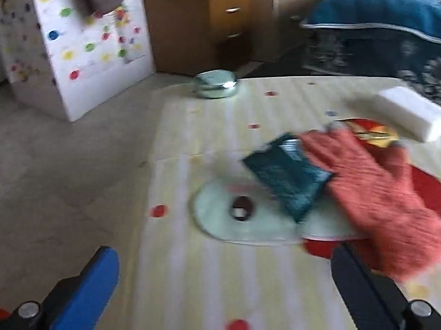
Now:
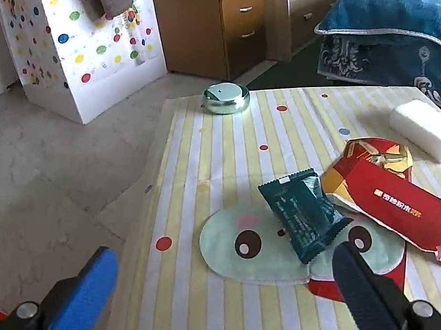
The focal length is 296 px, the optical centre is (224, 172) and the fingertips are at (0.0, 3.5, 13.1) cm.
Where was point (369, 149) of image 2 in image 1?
[355, 128]
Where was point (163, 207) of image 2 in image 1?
[157, 179]
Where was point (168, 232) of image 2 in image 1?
[163, 200]
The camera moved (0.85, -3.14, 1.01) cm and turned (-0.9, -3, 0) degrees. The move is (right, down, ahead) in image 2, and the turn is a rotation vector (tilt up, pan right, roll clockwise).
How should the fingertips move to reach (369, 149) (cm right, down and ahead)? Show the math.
Match in image 1: (355, 128)
Lens distortion: too large to triangulate
Depth ≈ 30.0 cm
Right of the camera ≈ 16.1 cm
Down from the camera ≈ -2.5 cm
From the fingertips = (right, down, depth) - fingertips = (16.1, -2.5, 30.0) - (0.0, 3.5, 13.1) = (16.1, -6.0, 16.9) cm
Between the fingers? no
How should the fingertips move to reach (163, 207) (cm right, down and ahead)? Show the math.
Match in image 1: (157, 179)
Lens distortion: small
Corrected for the turn = (157, 179) rotated by (0.9, 3, 0) degrees = (173, 174)
Shift in y = 174 - 207 = -33 px
Pixels from centre = 174 - 172 = 2 px
Depth = (focal length × move down - pixels from centre × move ahead) / shift = (296 × (-3.14) - 2 × 1.01) / (-33) = (-929.44 - 2.02) / (-33) = -931.46 / (-33) = 28.2 cm
Right of the camera = (x - centre x) × depth / focal length = (163 - 224) × 28.2 / 296 = -5.8 cm
Down from the camera = (y - centre y) × depth / focal length = (207 - 172) × 28.2 / 296 = 3.3 cm
From the fingertips = (right, down, depth) - fingertips = (-5.8, 3.3, 28.2) - (0.0, 3.5, 13.1) = (-5.8, -0.2, 15.1) cm
Between the fingers? no
